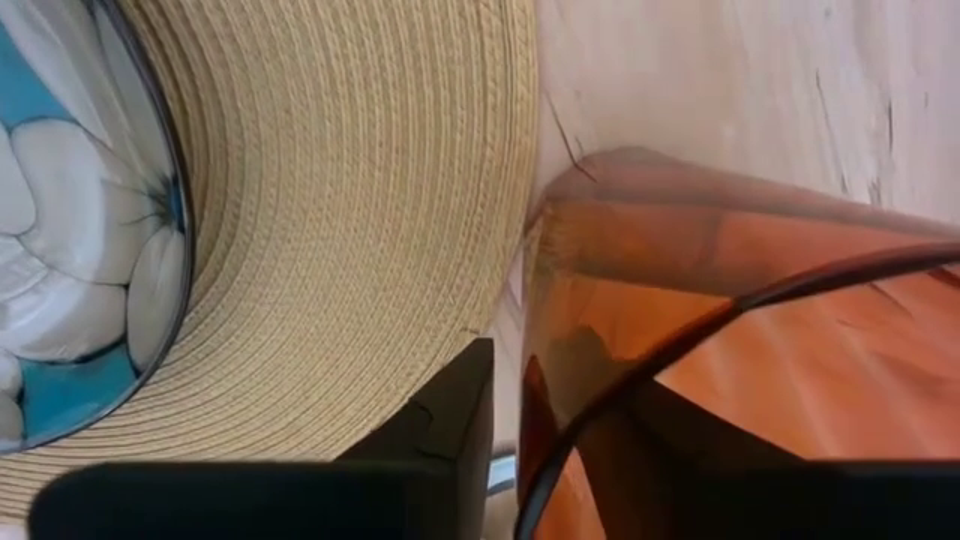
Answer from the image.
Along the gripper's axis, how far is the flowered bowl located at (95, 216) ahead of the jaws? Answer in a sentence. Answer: Only counting the approach direction, the flowered bowl located at (95, 216) is forward of the fingertip plane by 5.0 cm.
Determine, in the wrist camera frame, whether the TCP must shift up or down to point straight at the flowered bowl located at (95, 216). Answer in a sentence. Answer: In the wrist camera image, pointing straight at the flowered bowl located at (95, 216) requires the gripper to move up.
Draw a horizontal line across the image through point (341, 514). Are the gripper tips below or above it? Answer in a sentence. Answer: The gripper tips appear above point (341, 514) in the image.
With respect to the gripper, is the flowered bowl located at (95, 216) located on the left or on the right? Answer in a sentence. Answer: The side of the gripper that the flowered bowl located at (95, 216) is on is the left.
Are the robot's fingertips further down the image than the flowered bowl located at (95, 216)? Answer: Yes.
